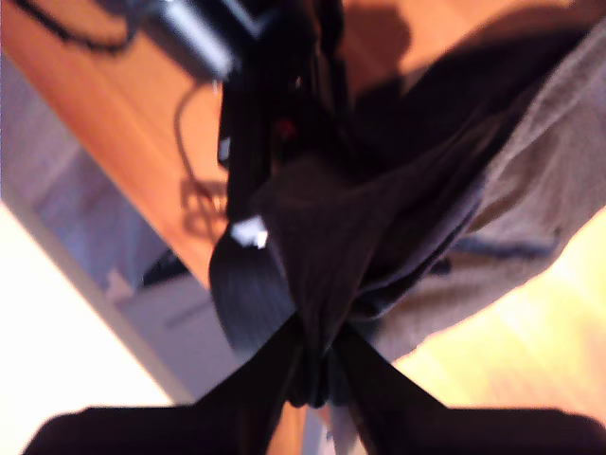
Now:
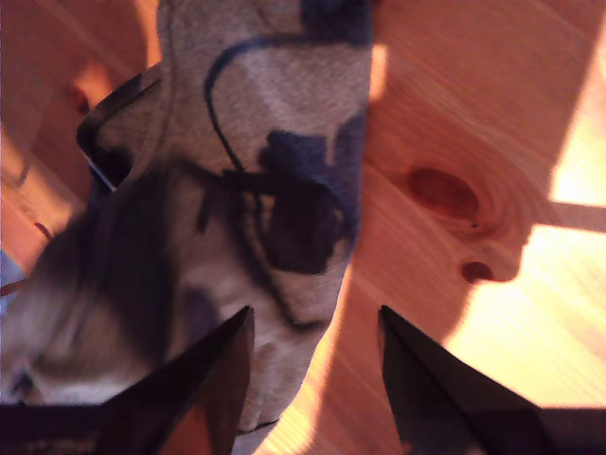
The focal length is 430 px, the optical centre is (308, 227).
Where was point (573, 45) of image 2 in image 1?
out of view
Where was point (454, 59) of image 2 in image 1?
out of view
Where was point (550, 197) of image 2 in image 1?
out of view
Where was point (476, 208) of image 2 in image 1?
out of view
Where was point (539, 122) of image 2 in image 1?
out of view
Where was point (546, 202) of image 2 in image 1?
out of view
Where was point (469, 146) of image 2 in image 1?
out of view
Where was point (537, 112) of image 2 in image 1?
out of view
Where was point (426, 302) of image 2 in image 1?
out of view
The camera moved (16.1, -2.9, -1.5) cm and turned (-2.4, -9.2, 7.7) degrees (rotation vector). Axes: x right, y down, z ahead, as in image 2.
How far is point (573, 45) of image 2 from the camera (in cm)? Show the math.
Match in image 1: out of view, so can't triangulate
Depth by eye ≈ 17.1 cm
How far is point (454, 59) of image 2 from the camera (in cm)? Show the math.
Match in image 1: out of view, so can't triangulate
Depth by eye ≈ 18.8 cm
